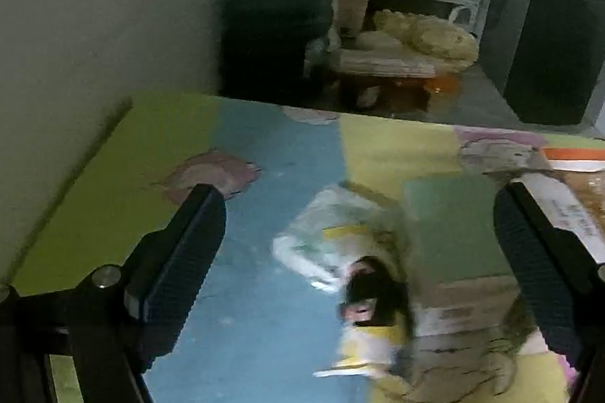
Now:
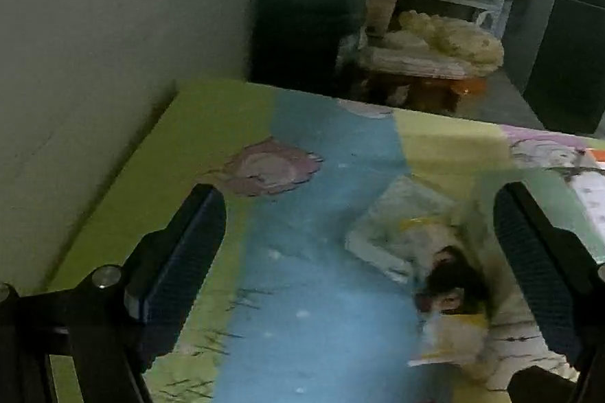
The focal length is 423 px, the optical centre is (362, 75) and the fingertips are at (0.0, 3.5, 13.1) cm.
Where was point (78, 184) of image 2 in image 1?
[31, 200]
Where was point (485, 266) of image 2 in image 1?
[408, 275]
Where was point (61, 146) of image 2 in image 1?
[11, 164]
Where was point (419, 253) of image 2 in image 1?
[340, 262]
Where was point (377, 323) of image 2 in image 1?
[297, 332]
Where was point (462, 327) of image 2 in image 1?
[372, 339]
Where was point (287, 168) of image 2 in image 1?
[225, 178]
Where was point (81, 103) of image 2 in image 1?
[28, 122]
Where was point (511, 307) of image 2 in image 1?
[439, 318]
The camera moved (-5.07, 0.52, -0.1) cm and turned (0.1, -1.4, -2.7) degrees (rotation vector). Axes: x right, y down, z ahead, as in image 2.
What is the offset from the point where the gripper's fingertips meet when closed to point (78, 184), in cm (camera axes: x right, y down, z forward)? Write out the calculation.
Same point in image 1: (31, 200)
Lens distortion: too large to triangulate
Depth ~ 24.3 cm
Right of the camera ~ -20.1 cm
Down from the camera ~ 7.7 cm
Offset = (right, down, depth) - fingertips = (-20.1, 7.7, 24.3) - (0.0, 3.5, 13.1) = (-20.1, 4.2, 11.2) cm
Between the fingers? no
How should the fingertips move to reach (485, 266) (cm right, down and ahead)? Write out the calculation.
Same point in image 1: (408, 275)
Lens distortion: too large to triangulate
Depth ~ 23.9 cm
Right of the camera ~ 7.7 cm
Down from the camera ~ 12.1 cm
Offset = (right, down, depth) - fingertips = (7.7, 12.1, 23.9) - (0.0, 3.5, 13.1) = (7.7, 8.6, 10.8) cm
Between the fingers? no
